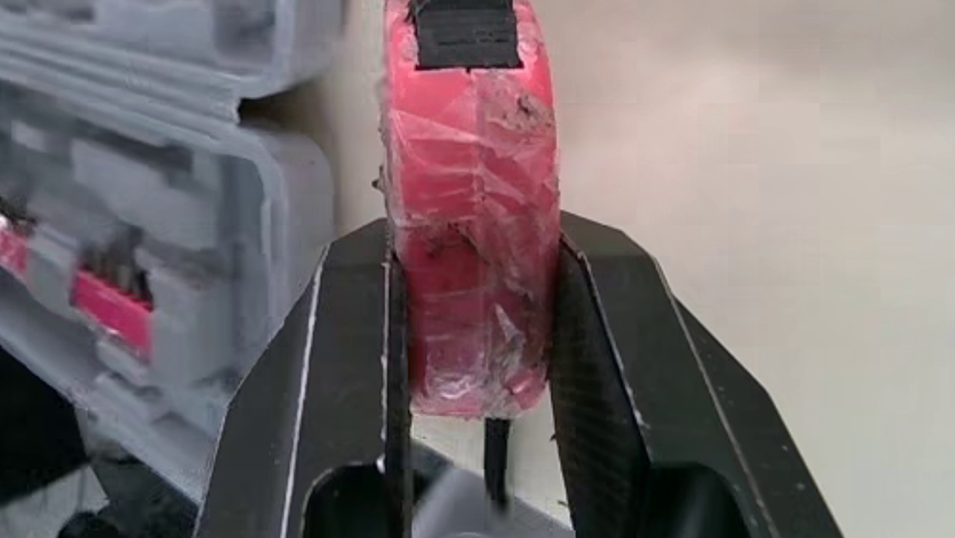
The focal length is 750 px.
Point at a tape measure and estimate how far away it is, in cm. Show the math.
Location: (473, 174)
Endpoints: (383, 186), (557, 180)
Size in pixels = √((557 − 383)² + (186 − 180)²) = 174 px
True size ≈ 1.8 cm
Depth = focal length × true size / size in pixels = 750 × 1.8 / 174 = 7.8 cm
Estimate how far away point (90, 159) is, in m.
0.228
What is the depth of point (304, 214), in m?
0.169
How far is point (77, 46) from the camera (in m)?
0.210
